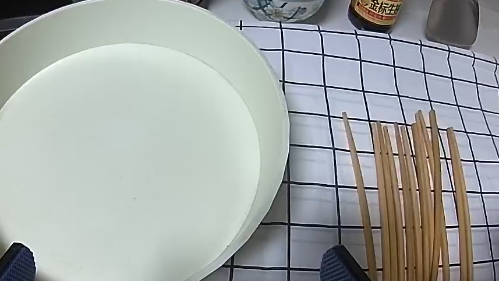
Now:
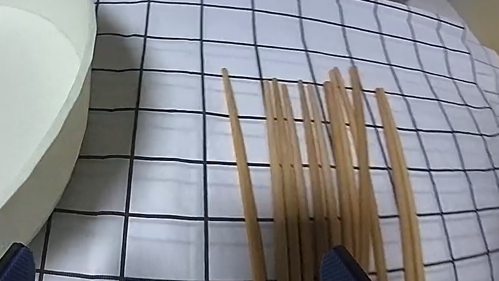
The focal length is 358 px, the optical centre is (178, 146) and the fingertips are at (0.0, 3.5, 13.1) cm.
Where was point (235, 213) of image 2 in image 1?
[356, 223]
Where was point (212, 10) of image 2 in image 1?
[331, 59]
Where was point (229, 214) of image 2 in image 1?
[353, 223]
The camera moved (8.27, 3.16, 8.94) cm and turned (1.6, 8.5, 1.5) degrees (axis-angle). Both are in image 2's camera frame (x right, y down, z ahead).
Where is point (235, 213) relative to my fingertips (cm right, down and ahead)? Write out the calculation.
Match in image 1: (356, 223)
Lens distortion: too large to triangulate
Depth ~ 21.5 cm
Right of the camera = (x - centre x) * depth / focal length = (235 - 178) * 21.5 / 358 = 3.4 cm
Down from the camera = (y - centre y) * depth / focal length = (213 - 146) * 21.5 / 358 = 4.0 cm
From the fingertips = (right, down, depth) - fingertips = (3.4, 4.0, 21.5) - (0.0, 3.5, 13.1) = (3.4, 0.5, 8.4) cm
Is that point where the fingertips would close? no
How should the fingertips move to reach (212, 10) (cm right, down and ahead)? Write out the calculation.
Match in image 1: (331, 59)
Lens distortion: noticeable, but triangulation still works here
Corrected for the turn = (331, 59) rotated by (-1.6, -8.5, -1.5) degrees = (269, 70)
Parallax in y = 70 - 10 = 60 px
Pixels from centre = 70 - 146 = -76 px
Depth = (focal length * move down - pixels from centre * move ahead) / parallax = (358 * 3.16 - (-76) * 8.94) / 60 = (1131.28 - (-679.44)) / 60 = 1810.72 / 60 = 30.2 cm
Right of the camera ~ 3.1 cm
Down from the camera ~ -12.2 cm
From the fingertips = (right, down, depth) - fingertips = (3.1, -12.2, 30.2) - (0.0, 3.5, 13.1) = (3.1, -15.7, 17.1) cm
Is that point where the fingertips would close? no
